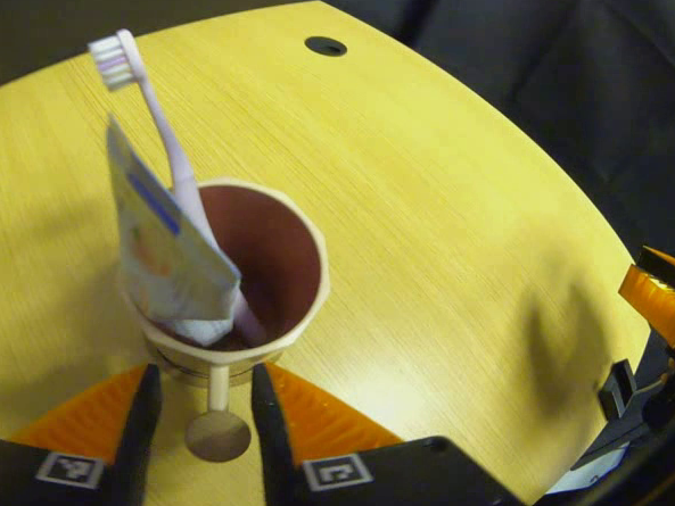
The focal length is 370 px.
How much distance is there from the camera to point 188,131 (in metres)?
0.27

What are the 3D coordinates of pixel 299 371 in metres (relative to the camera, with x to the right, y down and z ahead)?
(-0.019, 0.083, 0.216)

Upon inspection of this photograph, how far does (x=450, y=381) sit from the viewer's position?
244 mm

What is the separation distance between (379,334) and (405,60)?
39.6cm

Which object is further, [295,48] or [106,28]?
[295,48]

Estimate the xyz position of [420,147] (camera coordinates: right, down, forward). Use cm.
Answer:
(8.7, -11.2, 34.1)

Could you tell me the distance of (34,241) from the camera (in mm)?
186

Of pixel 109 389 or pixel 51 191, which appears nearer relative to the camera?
pixel 109 389

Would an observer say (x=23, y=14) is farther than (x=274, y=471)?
Yes

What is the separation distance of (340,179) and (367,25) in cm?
34.7

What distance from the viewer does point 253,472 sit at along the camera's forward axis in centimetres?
18.1

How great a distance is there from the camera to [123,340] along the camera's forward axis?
0.616 feet

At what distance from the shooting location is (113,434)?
0.250ft

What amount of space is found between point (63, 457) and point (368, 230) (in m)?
0.25

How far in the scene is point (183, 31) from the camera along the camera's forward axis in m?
0.33

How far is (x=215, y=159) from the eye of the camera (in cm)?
26.4

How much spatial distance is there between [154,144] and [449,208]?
0.846 ft
